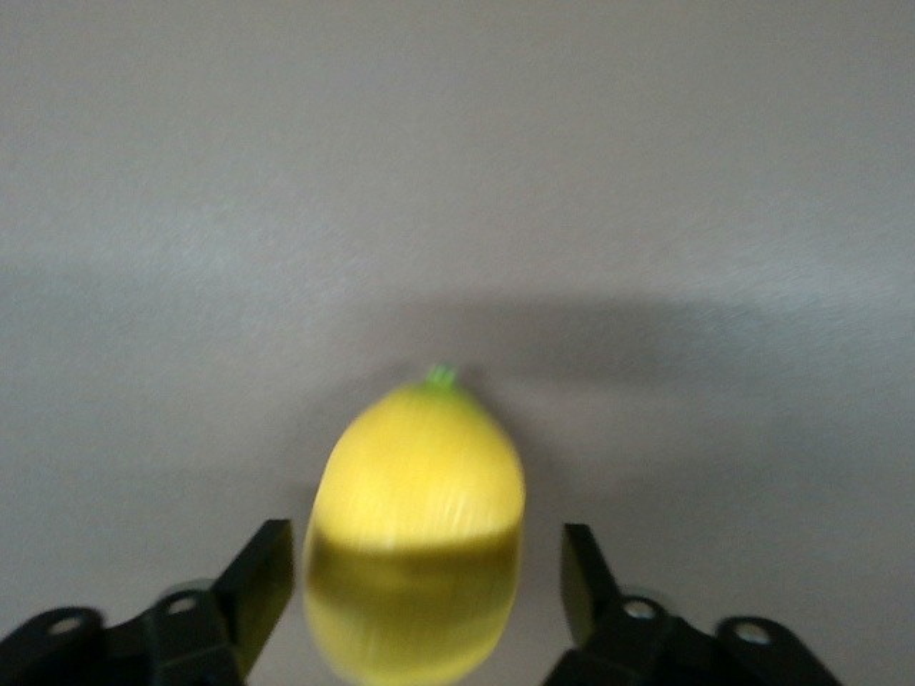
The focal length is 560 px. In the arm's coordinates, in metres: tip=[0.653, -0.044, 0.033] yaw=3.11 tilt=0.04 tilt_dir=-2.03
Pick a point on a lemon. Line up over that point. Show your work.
Lemon: at (416, 533)
Spot straight below the gripper: (427, 558)
Error right in the picture ≈ -0.001 m
Error up in the picture ≈ 0.014 m
Picture right, in the arm's axes = (cos(yaw), sin(yaw)) = (cos(3.11), sin(3.11)) = (-1.000, 0.032)
Picture up, in the arm's axes = (-sin(yaw), cos(yaw)) = (-0.032, -1.000)
Move = error right * picture right + error up * picture up = -0.001 * (-1.000, 0.032) + 0.014 * (-0.032, -1.000) = (0.001, -0.014) m
New position = tip + move = (0.653, -0.044) + (0.001, -0.014) = (0.654, -0.058) m
Distance to move = sqrt(0.001^2 + (-0.014)^2) = 0.014 m
Lined up before the move (within 0.02 m)? 0.014 < 0.02, so yes
